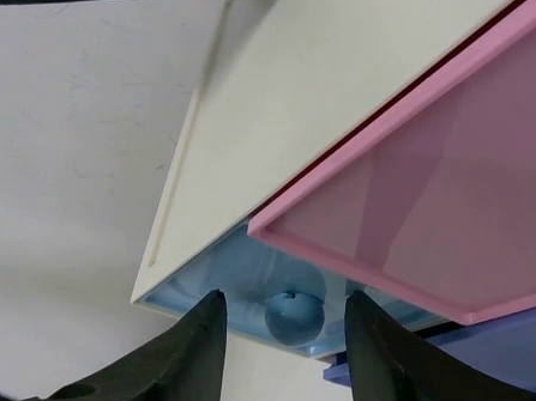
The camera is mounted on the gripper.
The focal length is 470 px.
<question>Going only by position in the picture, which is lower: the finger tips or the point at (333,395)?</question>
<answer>The point at (333,395)</answer>
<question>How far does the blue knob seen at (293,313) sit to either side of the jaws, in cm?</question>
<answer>Right: 0.2 centimetres</answer>
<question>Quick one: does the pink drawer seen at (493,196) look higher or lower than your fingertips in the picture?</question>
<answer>Higher</answer>
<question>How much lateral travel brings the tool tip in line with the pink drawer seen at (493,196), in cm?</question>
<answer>Right: 4.2 centimetres</answer>
